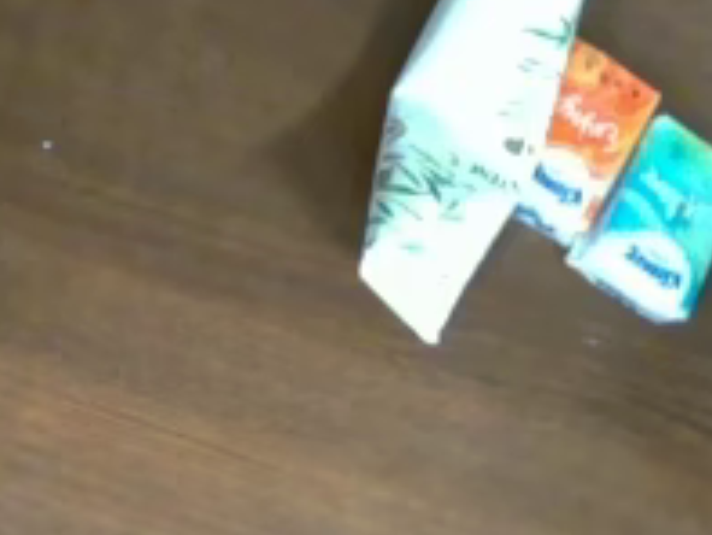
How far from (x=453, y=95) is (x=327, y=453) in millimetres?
154

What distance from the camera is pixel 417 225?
0.454 meters

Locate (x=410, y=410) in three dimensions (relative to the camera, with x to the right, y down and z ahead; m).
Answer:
(0.022, 0.059, 0.489)

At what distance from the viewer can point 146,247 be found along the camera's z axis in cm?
47.0

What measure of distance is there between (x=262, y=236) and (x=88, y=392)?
9.4 centimetres

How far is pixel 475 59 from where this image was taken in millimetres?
481

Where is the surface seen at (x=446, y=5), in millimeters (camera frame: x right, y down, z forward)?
(37, -109, 493)

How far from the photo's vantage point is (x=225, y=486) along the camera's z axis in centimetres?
46.5

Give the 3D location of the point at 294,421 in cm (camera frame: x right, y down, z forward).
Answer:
(-2.6, 6.2, 47.6)

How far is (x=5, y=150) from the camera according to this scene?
0.462m

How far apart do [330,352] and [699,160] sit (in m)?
0.177

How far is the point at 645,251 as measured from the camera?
494mm

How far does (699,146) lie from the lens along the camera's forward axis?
0.508 meters

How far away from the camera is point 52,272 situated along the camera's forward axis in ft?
1.507

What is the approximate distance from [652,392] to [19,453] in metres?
0.269

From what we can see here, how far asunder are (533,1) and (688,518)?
0.231m

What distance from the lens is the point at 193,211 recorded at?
1.568 ft
